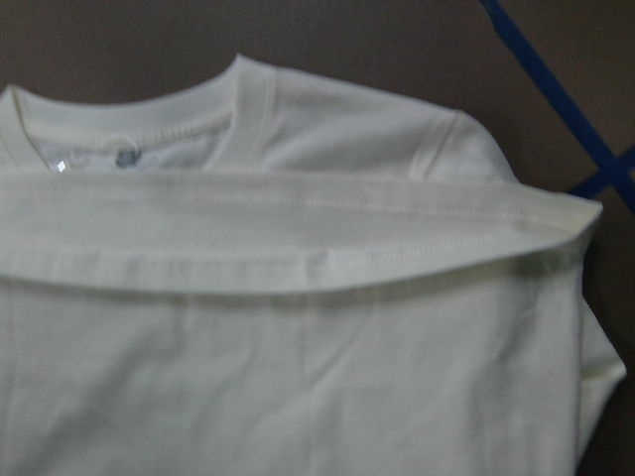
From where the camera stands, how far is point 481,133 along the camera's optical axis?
257 mm

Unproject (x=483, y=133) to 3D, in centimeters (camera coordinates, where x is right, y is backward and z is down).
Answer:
(9.2, -25.7, -5.8)

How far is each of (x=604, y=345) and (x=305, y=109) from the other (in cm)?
21.1

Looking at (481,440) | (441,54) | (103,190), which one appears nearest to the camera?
(481,440)

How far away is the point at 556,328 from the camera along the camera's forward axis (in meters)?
0.247

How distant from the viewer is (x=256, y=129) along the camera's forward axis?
278mm

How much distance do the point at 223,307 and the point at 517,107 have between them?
205 millimetres

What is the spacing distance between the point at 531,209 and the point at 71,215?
281mm

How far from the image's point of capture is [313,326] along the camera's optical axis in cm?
26.9

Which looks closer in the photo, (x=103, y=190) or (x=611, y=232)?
(x=611, y=232)

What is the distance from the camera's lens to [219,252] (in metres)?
0.277

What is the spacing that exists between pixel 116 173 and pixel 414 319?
0.678 feet

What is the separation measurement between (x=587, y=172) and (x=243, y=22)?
0.220 metres

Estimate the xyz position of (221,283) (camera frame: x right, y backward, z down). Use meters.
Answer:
(-0.058, -0.275, 0.028)

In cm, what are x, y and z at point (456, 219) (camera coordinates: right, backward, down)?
(7.8, -25.8, -1.0)

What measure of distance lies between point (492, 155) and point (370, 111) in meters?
0.073

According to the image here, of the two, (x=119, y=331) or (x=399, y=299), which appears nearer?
(x=399, y=299)

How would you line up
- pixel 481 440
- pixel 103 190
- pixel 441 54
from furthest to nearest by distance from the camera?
1. pixel 103 190
2. pixel 441 54
3. pixel 481 440

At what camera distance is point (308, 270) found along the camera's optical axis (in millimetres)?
268

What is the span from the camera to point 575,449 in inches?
9.42

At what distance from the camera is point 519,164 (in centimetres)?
25.7

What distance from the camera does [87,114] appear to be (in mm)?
303
